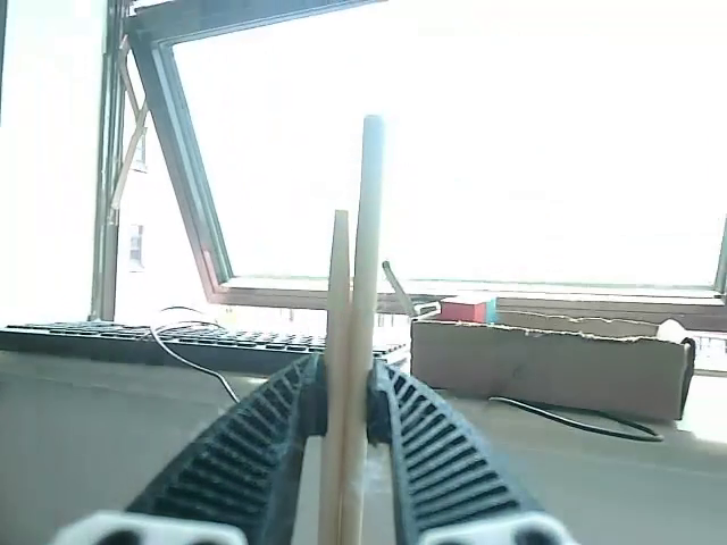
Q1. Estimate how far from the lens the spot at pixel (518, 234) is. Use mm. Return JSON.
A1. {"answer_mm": 698}

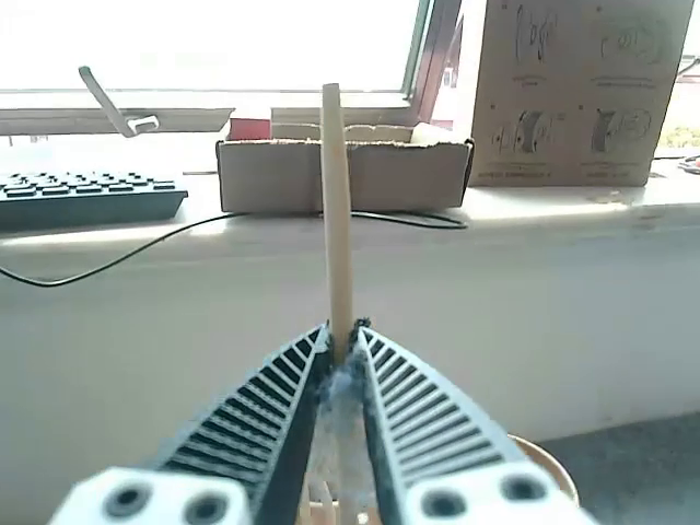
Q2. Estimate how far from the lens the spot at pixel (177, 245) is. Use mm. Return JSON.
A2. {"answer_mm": 324}

